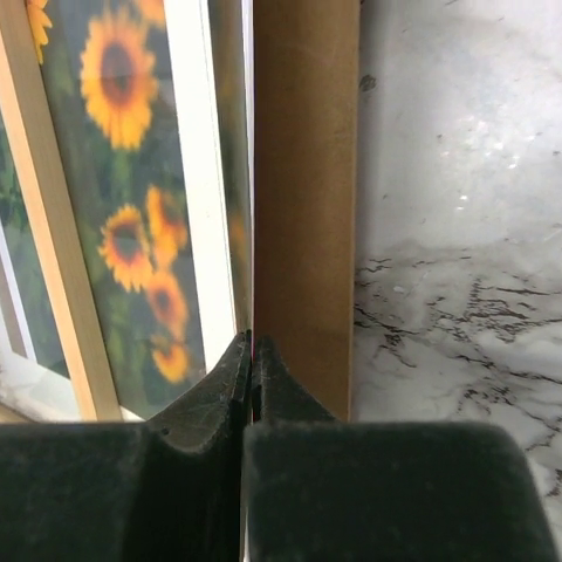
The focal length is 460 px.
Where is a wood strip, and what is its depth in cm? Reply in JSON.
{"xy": [46, 175], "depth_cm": 23.5}
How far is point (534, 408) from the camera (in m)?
0.135
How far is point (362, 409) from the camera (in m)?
0.173
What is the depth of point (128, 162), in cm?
20.3
